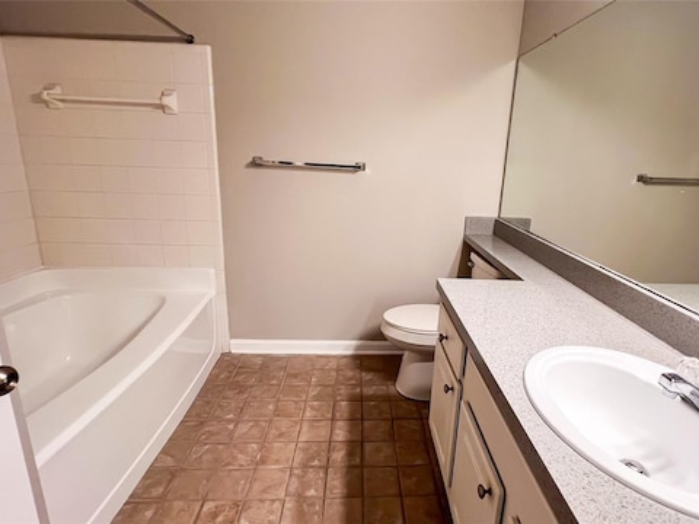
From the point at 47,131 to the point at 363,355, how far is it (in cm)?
209

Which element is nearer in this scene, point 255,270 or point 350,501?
point 350,501

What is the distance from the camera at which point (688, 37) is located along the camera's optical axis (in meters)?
1.19

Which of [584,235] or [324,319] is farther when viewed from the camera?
[324,319]

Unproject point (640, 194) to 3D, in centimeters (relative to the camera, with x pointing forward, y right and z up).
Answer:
(140, 108, 25)

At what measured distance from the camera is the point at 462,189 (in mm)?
2285

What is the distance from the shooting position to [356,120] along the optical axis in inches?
86.1

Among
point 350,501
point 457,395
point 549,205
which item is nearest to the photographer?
point 457,395

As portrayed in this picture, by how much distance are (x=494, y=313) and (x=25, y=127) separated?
2467 mm

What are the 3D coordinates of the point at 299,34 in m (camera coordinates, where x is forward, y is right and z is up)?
(2.09, -0.25, 1.17)

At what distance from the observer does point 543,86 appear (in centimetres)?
193

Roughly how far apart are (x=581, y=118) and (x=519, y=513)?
5.47 feet

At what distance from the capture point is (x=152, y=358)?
166 centimetres

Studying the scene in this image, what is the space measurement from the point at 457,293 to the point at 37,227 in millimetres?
2306

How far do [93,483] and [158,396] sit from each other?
41cm

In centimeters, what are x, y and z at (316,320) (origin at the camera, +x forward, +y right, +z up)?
(252, -19, -37)

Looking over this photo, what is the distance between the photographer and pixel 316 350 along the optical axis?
2.56 meters

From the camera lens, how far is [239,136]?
2225mm

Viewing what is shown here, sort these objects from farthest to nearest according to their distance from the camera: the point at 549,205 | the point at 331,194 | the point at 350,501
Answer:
the point at 331,194
the point at 549,205
the point at 350,501

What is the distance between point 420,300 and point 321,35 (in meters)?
1.57

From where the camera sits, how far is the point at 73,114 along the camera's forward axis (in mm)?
2171

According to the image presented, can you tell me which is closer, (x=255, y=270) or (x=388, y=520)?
(x=388, y=520)

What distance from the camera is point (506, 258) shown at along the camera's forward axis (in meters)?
1.84
